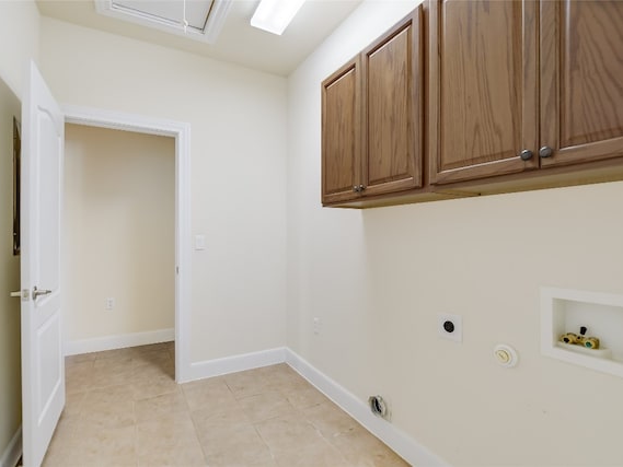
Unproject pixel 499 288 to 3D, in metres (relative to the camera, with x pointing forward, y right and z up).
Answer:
(1.40, 0.77, -0.22)

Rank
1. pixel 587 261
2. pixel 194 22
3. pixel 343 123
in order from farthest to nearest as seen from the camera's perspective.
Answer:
pixel 194 22
pixel 343 123
pixel 587 261

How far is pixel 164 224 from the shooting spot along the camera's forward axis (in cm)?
373

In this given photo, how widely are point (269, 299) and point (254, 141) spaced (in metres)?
1.45

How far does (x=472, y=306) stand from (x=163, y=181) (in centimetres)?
337

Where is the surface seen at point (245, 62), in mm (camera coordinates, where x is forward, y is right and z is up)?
(2888, -579, 1492)

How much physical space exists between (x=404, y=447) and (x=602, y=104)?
5.85ft

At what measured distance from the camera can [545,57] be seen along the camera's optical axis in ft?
3.15

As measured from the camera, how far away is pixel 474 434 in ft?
4.95

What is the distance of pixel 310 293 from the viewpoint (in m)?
2.78

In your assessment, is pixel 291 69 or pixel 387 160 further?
pixel 291 69

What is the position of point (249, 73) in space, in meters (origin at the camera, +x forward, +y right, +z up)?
(2.98, -0.57, 1.44)

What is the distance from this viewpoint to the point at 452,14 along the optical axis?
123 cm

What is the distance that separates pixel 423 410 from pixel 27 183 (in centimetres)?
225

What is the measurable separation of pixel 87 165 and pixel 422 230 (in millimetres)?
3364

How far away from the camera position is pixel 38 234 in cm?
166

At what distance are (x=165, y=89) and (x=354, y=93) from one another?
171cm

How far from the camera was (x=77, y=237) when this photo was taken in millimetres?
3290

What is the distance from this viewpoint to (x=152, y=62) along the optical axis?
8.48 feet

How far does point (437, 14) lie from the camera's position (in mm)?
1284

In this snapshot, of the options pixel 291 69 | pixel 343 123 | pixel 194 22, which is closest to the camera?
pixel 343 123

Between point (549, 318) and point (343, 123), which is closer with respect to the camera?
point (549, 318)

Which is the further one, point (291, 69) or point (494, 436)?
point (291, 69)
